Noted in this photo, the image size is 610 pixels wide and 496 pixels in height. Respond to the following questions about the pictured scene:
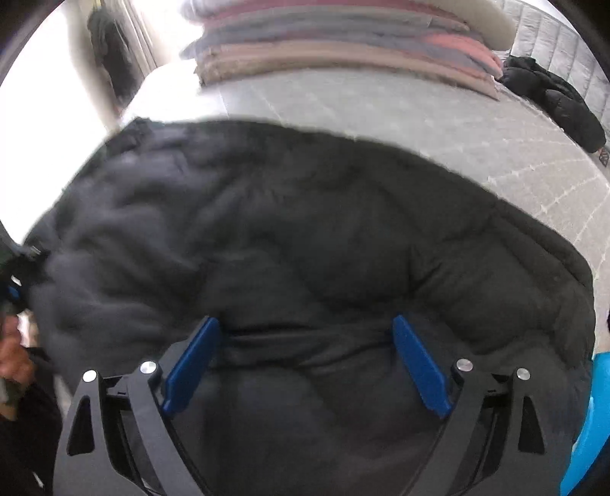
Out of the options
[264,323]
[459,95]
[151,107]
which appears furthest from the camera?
[151,107]

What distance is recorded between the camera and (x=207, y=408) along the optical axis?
96 millimetres

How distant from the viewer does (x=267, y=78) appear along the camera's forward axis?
1.410 ft

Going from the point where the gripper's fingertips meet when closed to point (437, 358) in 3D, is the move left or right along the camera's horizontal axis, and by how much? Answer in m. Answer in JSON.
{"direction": "right", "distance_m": 0.051}

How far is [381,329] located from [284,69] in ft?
1.828

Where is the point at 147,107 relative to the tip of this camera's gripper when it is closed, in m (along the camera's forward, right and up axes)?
(0.454, -0.547, 0.552)

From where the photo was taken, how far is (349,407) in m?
0.099

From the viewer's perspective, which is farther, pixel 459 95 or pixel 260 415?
pixel 459 95

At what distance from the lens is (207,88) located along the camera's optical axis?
45.8cm

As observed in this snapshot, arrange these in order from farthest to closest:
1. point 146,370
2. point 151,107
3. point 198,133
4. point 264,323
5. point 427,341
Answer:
1. point 151,107
2. point 198,133
3. point 264,323
4. point 427,341
5. point 146,370

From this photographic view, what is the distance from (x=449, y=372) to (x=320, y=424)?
0.069 metres

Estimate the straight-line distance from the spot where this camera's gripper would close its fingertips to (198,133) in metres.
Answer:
0.194

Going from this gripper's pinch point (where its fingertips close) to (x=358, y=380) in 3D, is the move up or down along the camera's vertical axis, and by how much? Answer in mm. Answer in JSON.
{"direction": "down", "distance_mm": 31}

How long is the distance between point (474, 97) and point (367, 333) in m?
0.612

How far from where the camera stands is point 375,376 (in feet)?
0.355

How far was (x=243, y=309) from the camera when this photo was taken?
12.4cm

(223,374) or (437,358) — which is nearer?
(437,358)

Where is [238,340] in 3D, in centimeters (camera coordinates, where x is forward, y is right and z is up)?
(12.0, -3.4, -4.8)

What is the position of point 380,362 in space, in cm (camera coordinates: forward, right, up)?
(11.3, 4.3, -6.0)

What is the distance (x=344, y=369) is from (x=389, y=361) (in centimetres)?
2.6

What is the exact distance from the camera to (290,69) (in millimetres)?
418

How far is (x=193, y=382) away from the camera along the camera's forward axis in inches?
3.07

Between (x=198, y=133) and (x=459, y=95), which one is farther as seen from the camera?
(x=459, y=95)

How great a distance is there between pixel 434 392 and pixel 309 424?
2.55 inches

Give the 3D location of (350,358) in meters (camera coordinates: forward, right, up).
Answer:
(0.116, 0.027, -0.057)

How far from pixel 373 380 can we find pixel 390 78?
56.0cm

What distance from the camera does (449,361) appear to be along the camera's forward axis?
0.069 m
